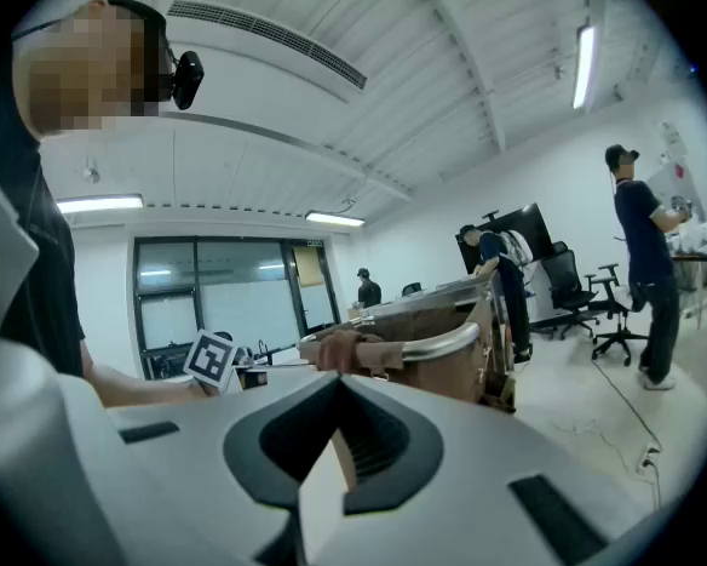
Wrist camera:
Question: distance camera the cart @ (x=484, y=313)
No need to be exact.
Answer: 1 ft

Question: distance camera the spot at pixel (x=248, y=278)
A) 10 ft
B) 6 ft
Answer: A) 10 ft

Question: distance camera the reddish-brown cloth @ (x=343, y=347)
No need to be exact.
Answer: 1 ft

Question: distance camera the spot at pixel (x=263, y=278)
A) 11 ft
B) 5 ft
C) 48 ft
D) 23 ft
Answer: A) 11 ft

